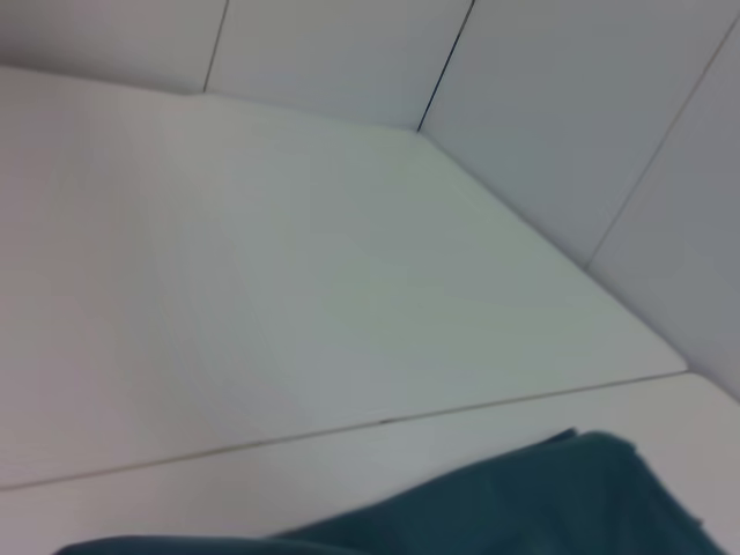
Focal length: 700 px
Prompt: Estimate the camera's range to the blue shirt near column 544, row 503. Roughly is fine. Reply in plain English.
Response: The distance between the lens and the blue shirt near column 544, row 503 is 51 centimetres.

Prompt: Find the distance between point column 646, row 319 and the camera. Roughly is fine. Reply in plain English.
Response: Point column 646, row 319 has a depth from the camera of 88 centimetres.

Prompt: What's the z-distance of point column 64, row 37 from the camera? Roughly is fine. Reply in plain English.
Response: Seen from the camera, point column 64, row 37 lies at a depth of 82 centimetres.

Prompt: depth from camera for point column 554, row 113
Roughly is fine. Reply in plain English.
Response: Relative to the camera, point column 554, row 113 sits at a depth of 98 centimetres.

